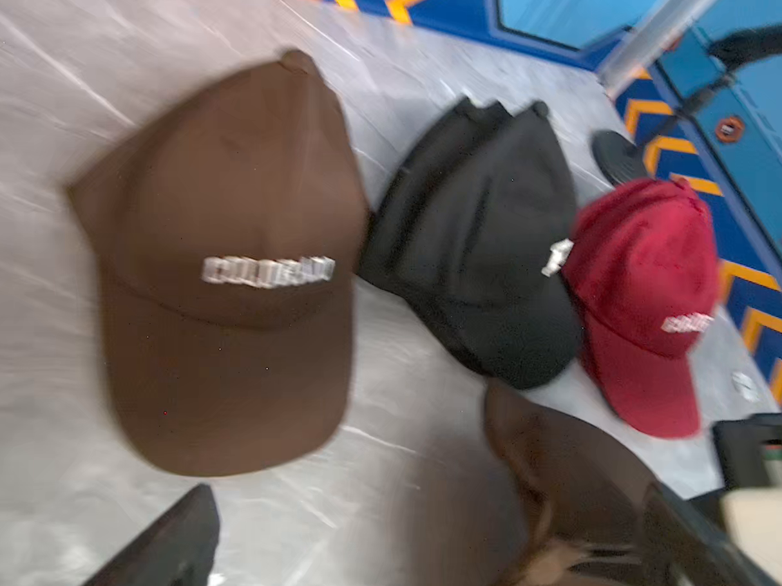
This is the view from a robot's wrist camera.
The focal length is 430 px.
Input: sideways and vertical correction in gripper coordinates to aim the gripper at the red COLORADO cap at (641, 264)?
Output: The sideways and vertical offset from the gripper's axis to the red COLORADO cap at (641, 264) is 8 inches right and 4 inches down.
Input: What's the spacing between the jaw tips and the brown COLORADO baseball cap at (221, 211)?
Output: The distance from the fingertips to the brown COLORADO baseball cap at (221, 211) is 8 inches.
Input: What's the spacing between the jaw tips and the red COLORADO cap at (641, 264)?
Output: The distance from the fingertips to the red COLORADO cap at (641, 264) is 15 inches.
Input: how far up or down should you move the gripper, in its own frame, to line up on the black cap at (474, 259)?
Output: In the tool frame, the vertical correction needed to align with the black cap at (474, 259) is 3 inches down.
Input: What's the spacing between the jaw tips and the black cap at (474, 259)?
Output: The distance from the fingertips to the black cap at (474, 259) is 10 inches.
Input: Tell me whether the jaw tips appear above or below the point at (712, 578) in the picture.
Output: In the picture, the jaw tips are above the point at (712, 578).
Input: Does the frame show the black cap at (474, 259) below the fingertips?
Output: No.
